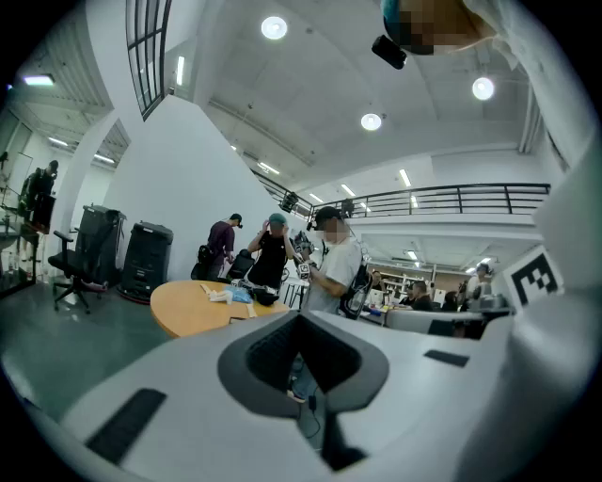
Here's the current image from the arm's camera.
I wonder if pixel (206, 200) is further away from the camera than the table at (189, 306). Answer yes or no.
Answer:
yes
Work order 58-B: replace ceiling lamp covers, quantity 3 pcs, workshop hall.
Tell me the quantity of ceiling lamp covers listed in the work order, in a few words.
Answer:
3 pcs
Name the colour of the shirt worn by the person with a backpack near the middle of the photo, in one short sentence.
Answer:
The shirt is white.
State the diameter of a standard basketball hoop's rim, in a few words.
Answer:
18 inches (about 46 cm)
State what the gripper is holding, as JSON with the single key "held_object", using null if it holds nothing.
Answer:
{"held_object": null}
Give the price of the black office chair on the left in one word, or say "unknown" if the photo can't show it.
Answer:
Unknown
